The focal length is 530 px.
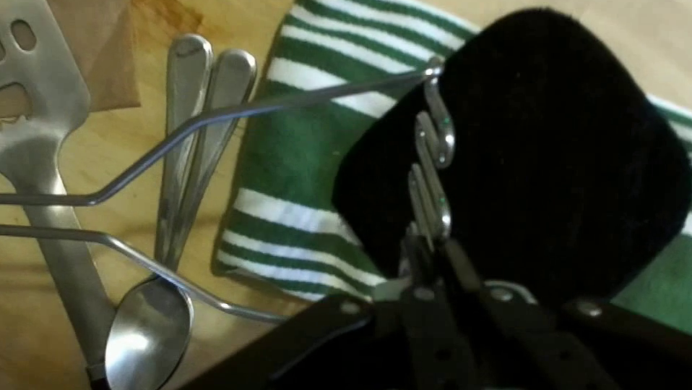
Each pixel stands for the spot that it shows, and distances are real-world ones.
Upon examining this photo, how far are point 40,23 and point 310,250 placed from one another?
0.182m

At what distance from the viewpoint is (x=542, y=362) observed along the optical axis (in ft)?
0.309

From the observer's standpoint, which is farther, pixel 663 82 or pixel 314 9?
pixel 663 82

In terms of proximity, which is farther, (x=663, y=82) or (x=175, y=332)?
(x=663, y=82)

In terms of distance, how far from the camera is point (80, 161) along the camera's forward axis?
287 mm

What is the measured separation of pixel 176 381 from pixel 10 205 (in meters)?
0.134

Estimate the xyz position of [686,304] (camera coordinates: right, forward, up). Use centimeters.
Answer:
(19.1, 30.0, -6.2)

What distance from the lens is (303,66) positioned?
10.58 inches

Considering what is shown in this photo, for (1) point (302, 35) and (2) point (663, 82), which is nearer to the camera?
(1) point (302, 35)

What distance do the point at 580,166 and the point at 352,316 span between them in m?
0.210

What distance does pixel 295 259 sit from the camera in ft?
0.918

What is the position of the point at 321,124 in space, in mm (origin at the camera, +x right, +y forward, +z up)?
(-13, 274, 36)

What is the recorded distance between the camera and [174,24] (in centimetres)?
28.5

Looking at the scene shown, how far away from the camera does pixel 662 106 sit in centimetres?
29.6

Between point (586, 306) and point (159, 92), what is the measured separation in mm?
242

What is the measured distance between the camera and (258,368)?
0.319ft

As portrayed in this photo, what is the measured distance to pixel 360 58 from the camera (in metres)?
0.269

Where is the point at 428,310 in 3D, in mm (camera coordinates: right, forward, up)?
(19, 119, -26)

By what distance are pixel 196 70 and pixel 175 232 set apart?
0.291ft

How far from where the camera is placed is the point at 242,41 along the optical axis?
0.945 ft
